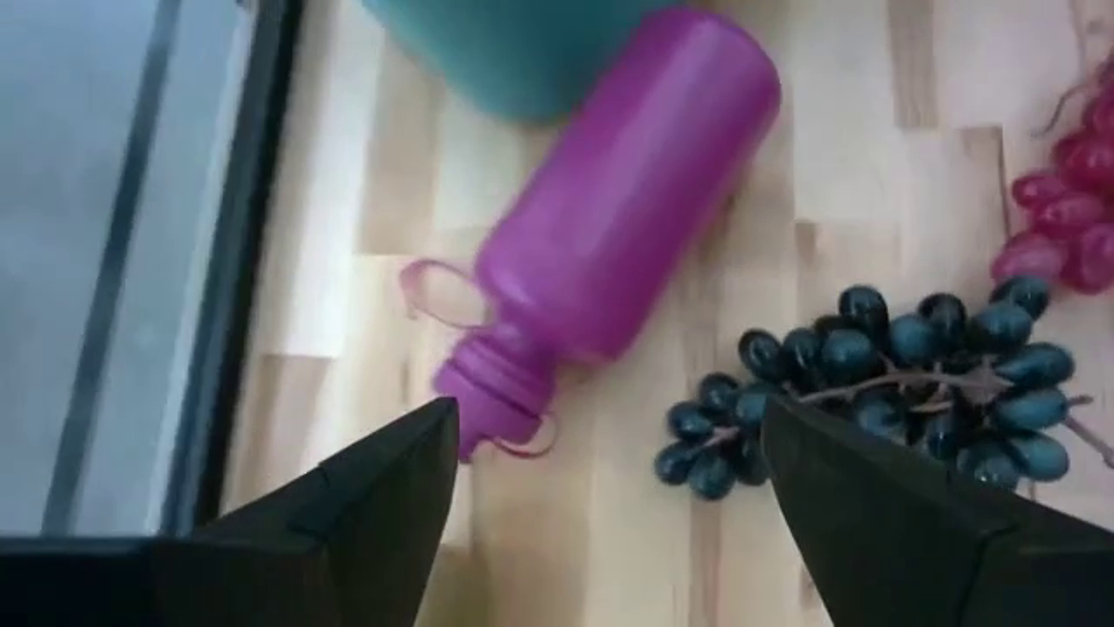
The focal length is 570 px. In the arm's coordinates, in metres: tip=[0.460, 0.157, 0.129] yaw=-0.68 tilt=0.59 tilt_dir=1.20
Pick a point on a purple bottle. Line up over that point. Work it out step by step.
Purple bottle: pixel (630, 222)
Going straight down, the gripper lands at: (651, 428)
Gap right in the picture ≈ -0.001 m
Gap up in the picture ≈ 0.071 m
Picture right, in the arm's axes = (cos(yaw), sin(yaw)) = (cos(-0.68), sin(-0.68)) = (0.778, -0.629)
Picture up, in the arm's axes = (-sin(yaw), cos(yaw)) = (0.629, 0.778)
Move = gap right × picture right + gap up × picture up = -0.001 × (0.778, -0.629) + 0.071 × (0.629, 0.778) = (0.044, 0.056) m
Goal = tip + move = (0.460, 0.157) + (0.044, 0.056) = (0.504, 0.213) m
Length of the move = √(0.044² + 0.056²) = 0.071 m
Lined up already (within 0.02 m)? 0.071 ≥ 0.02, so no
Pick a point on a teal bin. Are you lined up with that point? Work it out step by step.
Teal bin: pixel (521, 49)
Going straight down, the gripper lands at: (651, 428)
Gap right in the picture ≈ -0.043 m
Gap up in the picture ≈ 0.148 m
Picture right, in the arm's axes = (cos(yaw), sin(yaw)) = (cos(-0.68), sin(-0.68)) = (0.778, -0.629)
Picture up, in the arm's axes = (-sin(yaw), cos(yaw)) = (0.629, 0.778)
Move = gap right × picture right + gap up × picture up = -0.043 × (0.778, -0.629) + 0.148 × (0.629, 0.778) = (0.060, 0.142) m
Goal = tip + move = (0.460, 0.157) + (0.060, 0.142) = (0.520, 0.299) m
Length of the move = √(0.060² + 0.142²) = 0.154 m
Lined up (within 0.02 m)? 0.154 ≥ 0.02, so no
